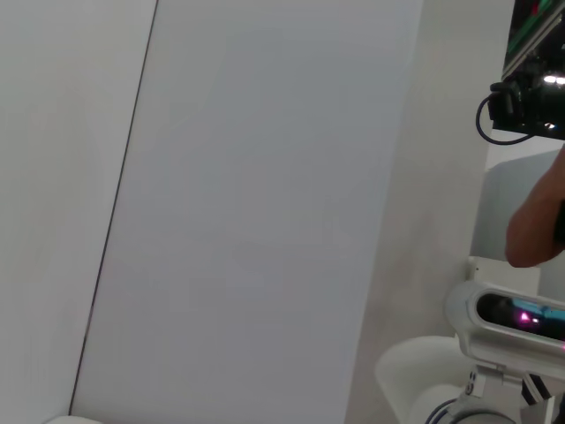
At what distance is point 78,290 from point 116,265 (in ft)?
0.20

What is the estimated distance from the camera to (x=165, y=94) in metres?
0.76

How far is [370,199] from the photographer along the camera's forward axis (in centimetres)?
72.8

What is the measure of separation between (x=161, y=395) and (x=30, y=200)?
323 millimetres

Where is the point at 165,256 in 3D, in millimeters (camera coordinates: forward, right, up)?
(742, -153, -58)

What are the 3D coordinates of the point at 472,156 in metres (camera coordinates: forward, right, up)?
(1.457, 0.527, 0.155)

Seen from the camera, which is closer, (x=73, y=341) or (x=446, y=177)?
(x=73, y=341)

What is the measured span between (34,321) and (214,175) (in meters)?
0.29

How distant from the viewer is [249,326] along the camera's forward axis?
2.382 feet

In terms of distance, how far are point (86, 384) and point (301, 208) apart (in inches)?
14.85

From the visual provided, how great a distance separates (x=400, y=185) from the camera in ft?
4.69

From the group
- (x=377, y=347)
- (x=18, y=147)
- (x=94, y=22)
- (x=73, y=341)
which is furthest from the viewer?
(x=377, y=347)

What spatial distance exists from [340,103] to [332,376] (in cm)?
36.8

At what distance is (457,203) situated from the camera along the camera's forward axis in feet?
4.75

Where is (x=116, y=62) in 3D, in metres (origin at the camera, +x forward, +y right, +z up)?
(0.689, -0.204, 0.194)

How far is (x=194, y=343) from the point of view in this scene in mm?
731

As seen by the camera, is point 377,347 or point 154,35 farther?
point 377,347

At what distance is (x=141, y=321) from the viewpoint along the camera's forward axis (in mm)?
739

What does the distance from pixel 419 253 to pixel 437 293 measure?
0.391ft

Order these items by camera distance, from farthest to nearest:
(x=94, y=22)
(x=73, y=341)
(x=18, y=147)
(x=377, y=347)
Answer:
(x=377, y=347), (x=73, y=341), (x=94, y=22), (x=18, y=147)

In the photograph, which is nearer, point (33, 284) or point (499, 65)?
point (33, 284)

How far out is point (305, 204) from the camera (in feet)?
2.40

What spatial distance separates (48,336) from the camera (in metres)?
0.66
